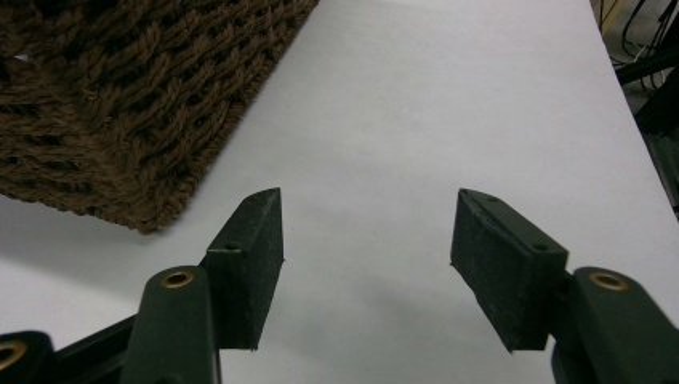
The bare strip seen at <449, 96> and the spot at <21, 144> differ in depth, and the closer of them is the spot at <21, 144>.
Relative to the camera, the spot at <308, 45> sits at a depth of 0.229 metres.
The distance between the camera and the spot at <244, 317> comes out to 0.071 metres.
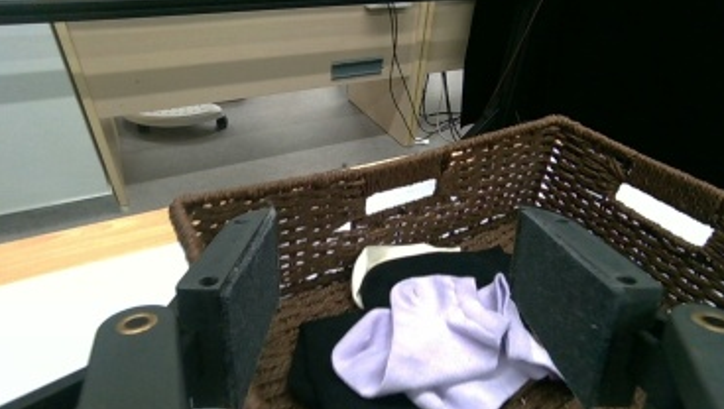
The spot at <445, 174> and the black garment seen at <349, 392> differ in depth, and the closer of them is the black garment seen at <349, 392>.
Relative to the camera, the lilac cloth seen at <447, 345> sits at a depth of 0.314 metres.
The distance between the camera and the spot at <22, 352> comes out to 0.315 metres.
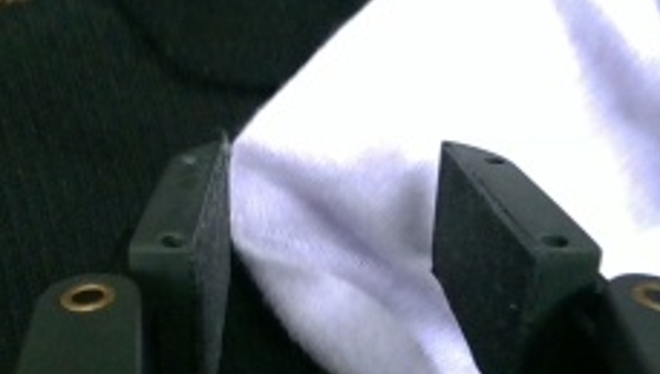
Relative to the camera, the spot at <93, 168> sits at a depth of 0.111 metres.
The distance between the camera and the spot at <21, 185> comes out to 0.109 metres.
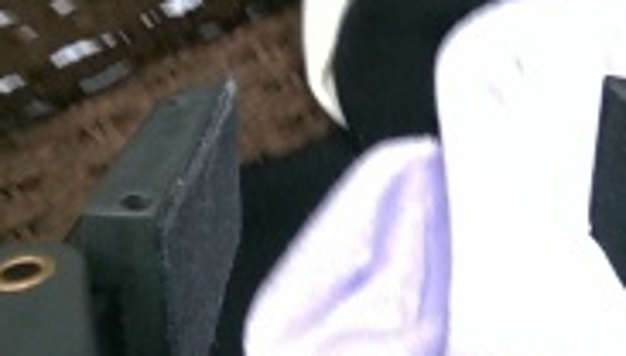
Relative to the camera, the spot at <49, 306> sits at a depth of 0.065 metres.
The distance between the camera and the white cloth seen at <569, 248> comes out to 0.158 metres.
